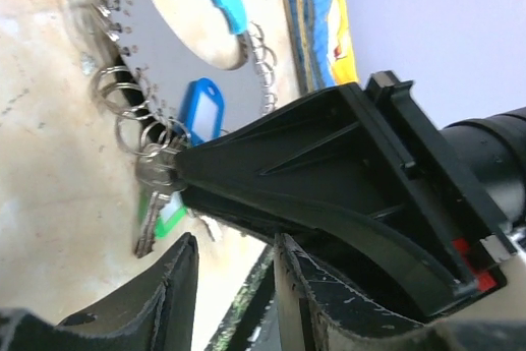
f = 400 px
fingertips → the small silver key @ (155,172):
6.1 cm
the green tag along-axis offset from the gripper tips:
4.1 cm
L/R offset from the gripper to the green tag:
3.3 cm to the left
